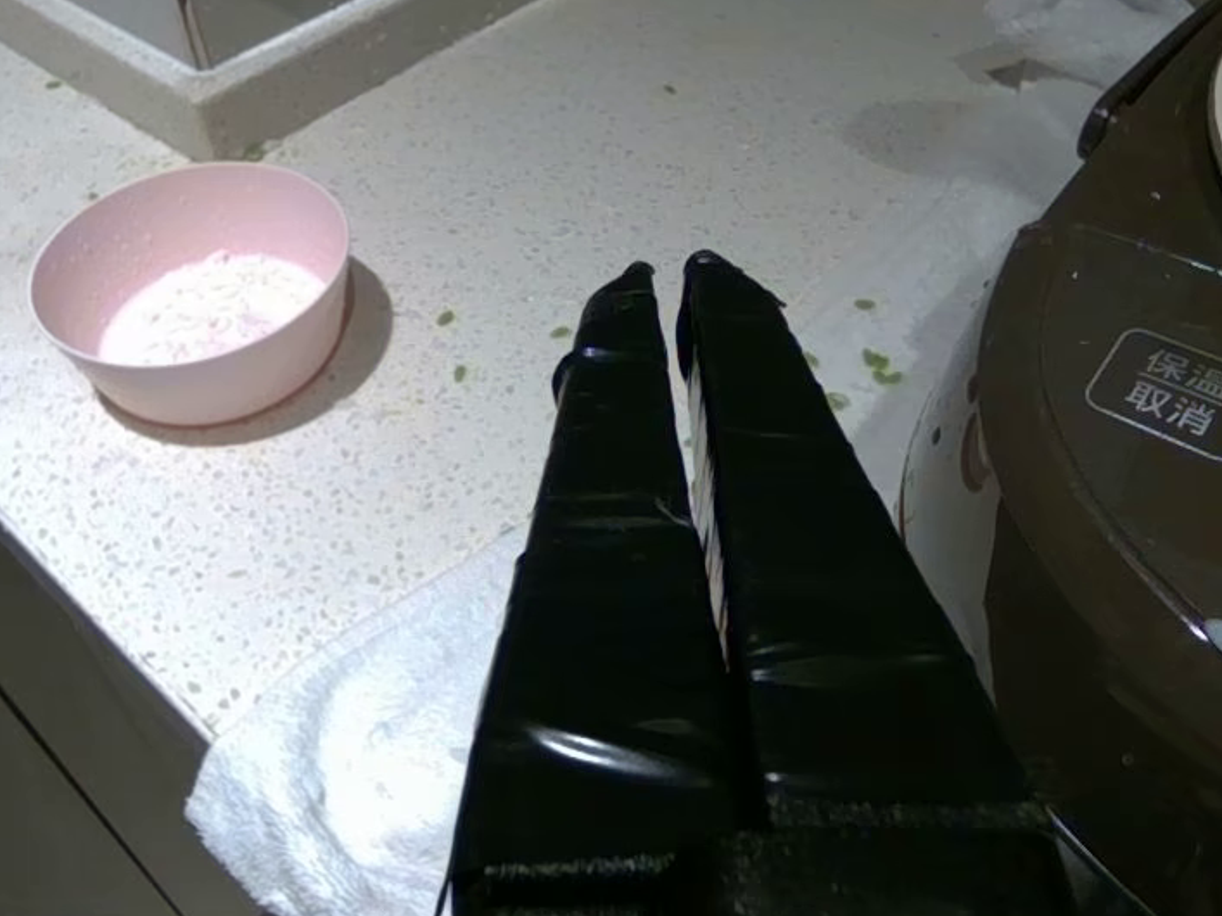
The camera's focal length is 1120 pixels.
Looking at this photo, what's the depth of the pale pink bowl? 0.475 m
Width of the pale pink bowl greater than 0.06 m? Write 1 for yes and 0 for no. 1
